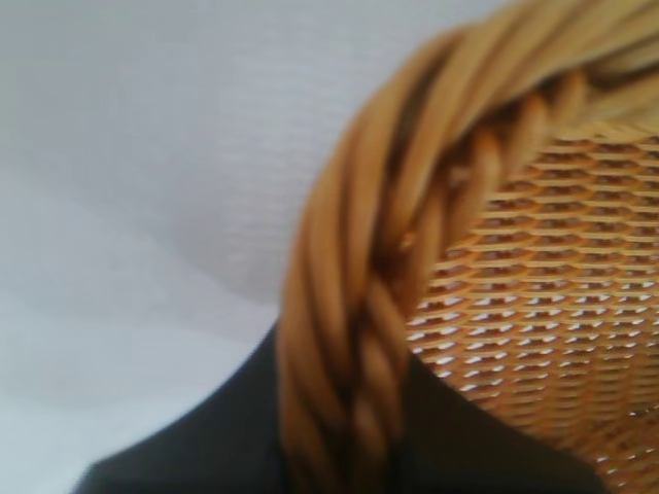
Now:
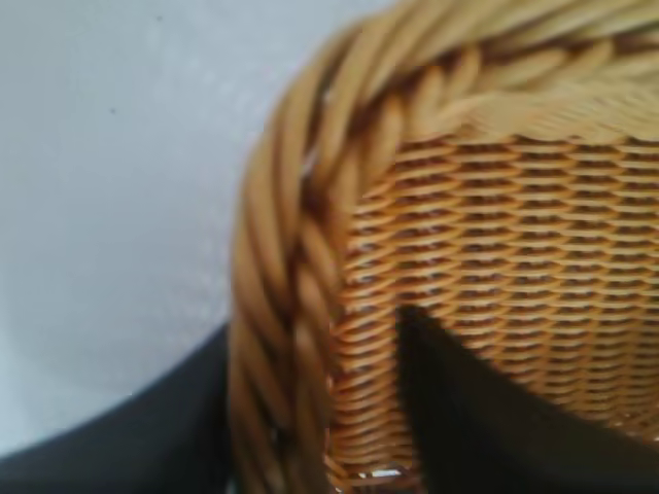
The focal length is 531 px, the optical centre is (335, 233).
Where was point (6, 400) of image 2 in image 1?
[30, 283]
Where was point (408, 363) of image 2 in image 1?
on the gripper
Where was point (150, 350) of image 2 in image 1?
[157, 259]
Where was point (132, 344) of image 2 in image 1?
[142, 251]
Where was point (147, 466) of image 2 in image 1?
on the gripper
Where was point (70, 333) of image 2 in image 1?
[92, 233]
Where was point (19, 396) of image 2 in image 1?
[41, 281]
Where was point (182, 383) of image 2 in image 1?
on the gripper
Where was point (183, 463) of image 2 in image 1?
on the gripper
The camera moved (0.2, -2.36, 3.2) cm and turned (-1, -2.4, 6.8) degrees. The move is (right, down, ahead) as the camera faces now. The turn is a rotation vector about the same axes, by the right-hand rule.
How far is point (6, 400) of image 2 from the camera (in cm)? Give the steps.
Match in image 1: (30, 283)
Lens distortion: small
Corrected for the turn = (30, 283) rotated by (1, 2.4, -6.8) degrees = (67, 306)
Parallax in y = 306 - 400 = -94 px
Pixels from centre = 306 - 233 = 73 px
Depth = (focal length * move down - pixels from centre * move ahead) / parallax = (531 * (-2.36) - 73 * 3.2) / (-94) = (-1253.16 - 233.6) / (-94) = -1486.76 / (-94) = 15.8 cm
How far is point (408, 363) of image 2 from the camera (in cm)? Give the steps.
Match in image 1: it moves with the camera, so can't triangulate
Depth by eye ≈ 11.4 cm
